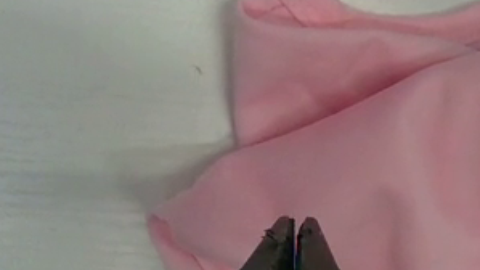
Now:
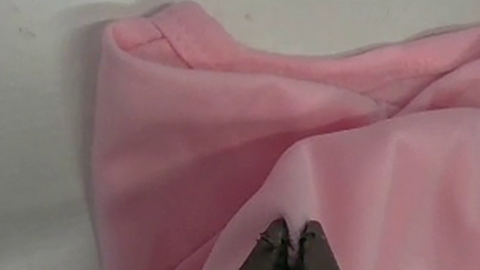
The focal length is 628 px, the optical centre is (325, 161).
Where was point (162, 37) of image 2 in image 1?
moved
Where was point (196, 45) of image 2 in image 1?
moved
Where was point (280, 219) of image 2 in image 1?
moved
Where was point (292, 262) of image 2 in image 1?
on the gripper
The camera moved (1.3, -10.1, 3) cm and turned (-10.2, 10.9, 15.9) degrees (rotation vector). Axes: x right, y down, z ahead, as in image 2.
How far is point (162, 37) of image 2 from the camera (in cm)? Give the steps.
Match in image 1: it moved, so can't triangulate
Depth: about 17.4 cm
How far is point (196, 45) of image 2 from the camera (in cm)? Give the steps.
Match in image 1: it moved, so can't triangulate
Depth: about 17.9 cm
